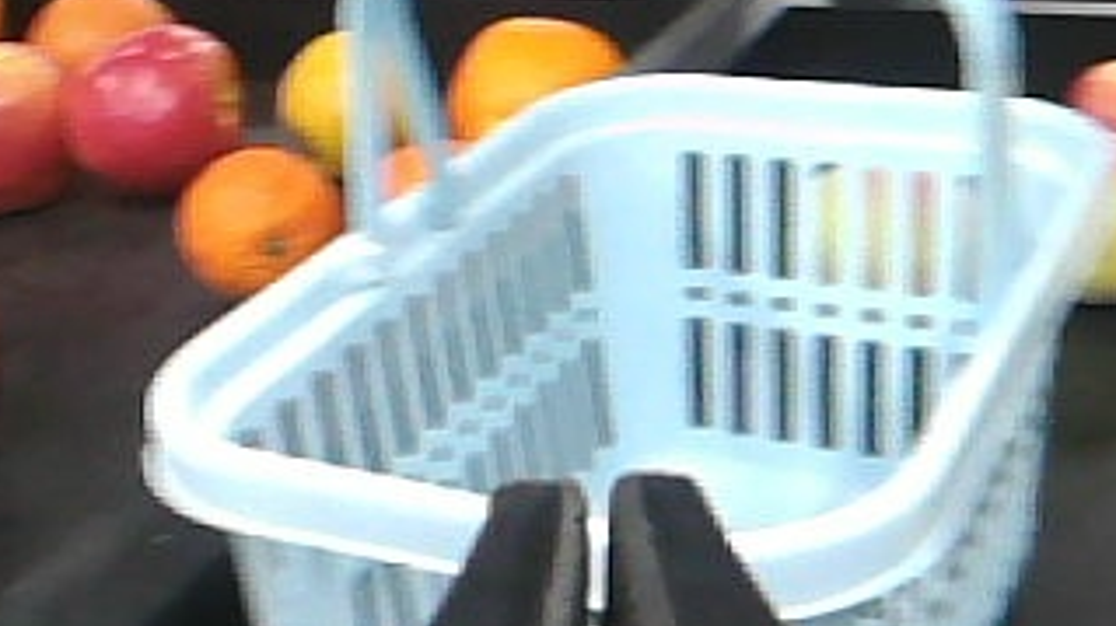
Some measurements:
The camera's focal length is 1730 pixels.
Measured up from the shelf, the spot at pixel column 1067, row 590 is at 0 inches.
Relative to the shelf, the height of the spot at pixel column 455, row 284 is 5 inches.
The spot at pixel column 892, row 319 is 3 inches above the shelf.
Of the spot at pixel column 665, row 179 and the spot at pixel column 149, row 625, the spot at pixel column 665, row 179 is higher.
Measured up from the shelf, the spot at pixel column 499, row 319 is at 4 inches.
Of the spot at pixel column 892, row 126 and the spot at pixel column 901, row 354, the spot at pixel column 901, row 354 is lower.
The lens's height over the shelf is 14 inches.
